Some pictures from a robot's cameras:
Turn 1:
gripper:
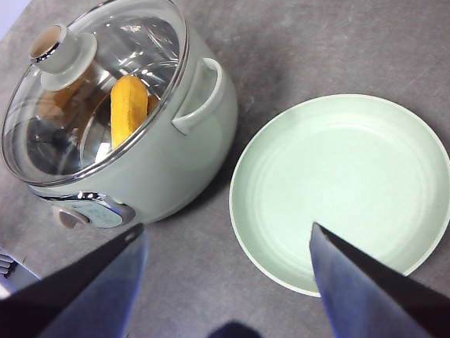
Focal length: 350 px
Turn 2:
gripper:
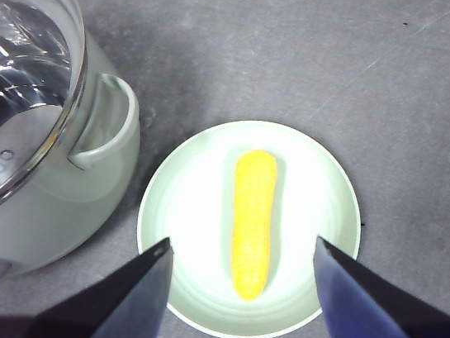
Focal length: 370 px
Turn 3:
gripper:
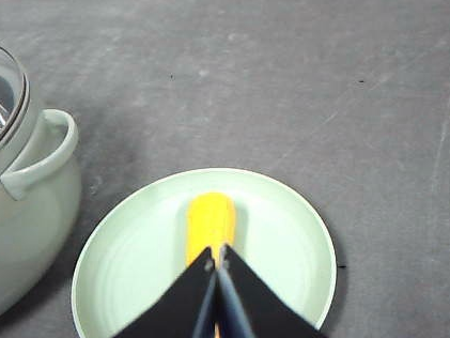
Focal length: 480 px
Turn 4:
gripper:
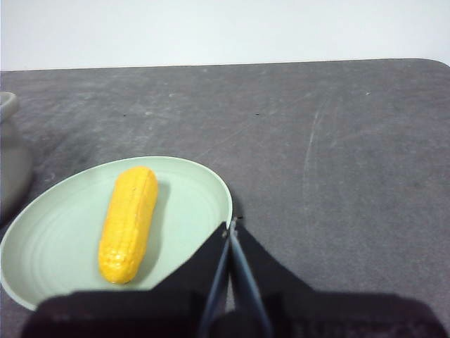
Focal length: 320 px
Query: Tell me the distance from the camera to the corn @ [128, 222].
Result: 260 millimeters.
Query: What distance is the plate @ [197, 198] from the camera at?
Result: 329 millimeters.
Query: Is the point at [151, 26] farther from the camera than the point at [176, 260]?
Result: Yes.
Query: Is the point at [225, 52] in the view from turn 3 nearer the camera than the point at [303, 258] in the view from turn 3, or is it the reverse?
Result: The point at [303, 258] in the view from turn 3.
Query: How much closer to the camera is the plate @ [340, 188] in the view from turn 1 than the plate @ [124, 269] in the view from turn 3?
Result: 53 millimeters.
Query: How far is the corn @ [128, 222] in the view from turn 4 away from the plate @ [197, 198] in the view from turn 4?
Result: 86 millimeters.
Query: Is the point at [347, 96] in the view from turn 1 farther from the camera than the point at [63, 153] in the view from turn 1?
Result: No.
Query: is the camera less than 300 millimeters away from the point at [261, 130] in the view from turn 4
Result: No.
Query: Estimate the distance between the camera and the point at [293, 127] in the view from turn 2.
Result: 389 millimeters.
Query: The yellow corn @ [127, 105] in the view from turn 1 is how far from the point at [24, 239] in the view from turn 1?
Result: 268 millimeters.
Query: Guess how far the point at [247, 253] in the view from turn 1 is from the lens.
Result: 328 millimeters.
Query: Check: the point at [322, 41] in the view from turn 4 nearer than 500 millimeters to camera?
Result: No.
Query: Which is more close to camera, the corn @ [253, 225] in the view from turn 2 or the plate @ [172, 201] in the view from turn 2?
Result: The corn.
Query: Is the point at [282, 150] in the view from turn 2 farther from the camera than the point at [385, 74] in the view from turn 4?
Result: No.
